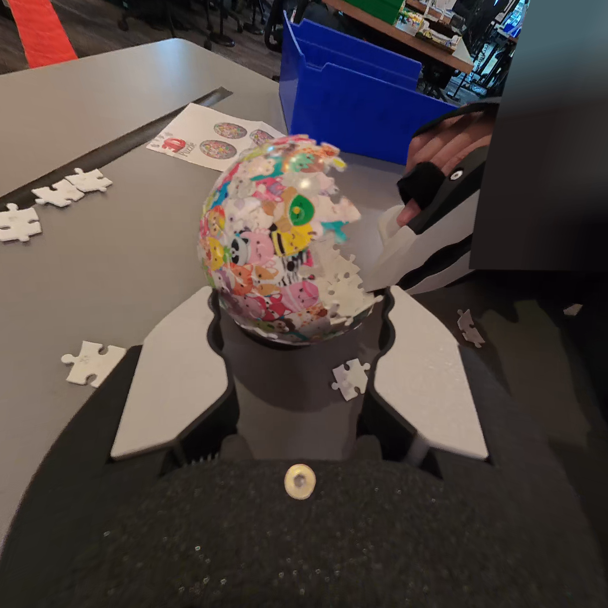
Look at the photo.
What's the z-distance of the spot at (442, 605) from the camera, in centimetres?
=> 3.6 centimetres
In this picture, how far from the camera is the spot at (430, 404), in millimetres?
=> 68 millimetres
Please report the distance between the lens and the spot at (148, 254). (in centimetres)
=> 22.0 centimetres
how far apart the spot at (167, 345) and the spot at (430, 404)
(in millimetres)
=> 83 millimetres
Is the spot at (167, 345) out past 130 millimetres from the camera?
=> nope
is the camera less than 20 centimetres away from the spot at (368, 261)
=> nope
